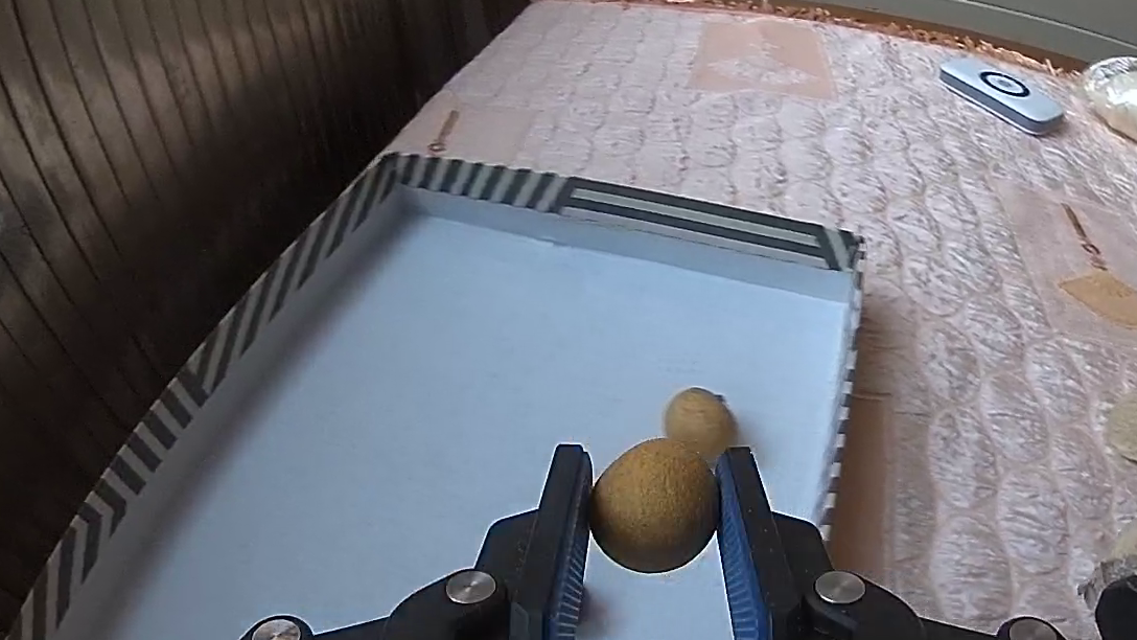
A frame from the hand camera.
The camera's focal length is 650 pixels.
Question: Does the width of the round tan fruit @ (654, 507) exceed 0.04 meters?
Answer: no

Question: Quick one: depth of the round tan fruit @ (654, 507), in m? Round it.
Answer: The camera is separated from the round tan fruit @ (654, 507) by 0.11 meters.

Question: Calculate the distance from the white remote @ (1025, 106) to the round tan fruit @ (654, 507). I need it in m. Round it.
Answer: The segment joining the white remote @ (1025, 106) and the round tan fruit @ (654, 507) has a length of 0.43 meters.

